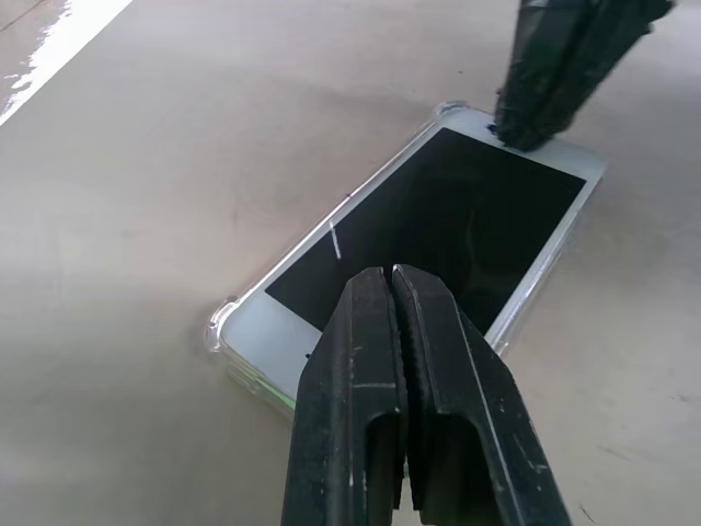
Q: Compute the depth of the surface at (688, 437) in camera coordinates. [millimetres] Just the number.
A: 98
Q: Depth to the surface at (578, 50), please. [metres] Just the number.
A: 0.113
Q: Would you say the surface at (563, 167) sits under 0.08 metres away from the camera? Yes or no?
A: no
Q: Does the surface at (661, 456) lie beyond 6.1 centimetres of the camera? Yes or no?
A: yes
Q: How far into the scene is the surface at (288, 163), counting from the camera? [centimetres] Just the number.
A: 14.3
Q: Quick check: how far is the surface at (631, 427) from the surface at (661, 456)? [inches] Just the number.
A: 0.3
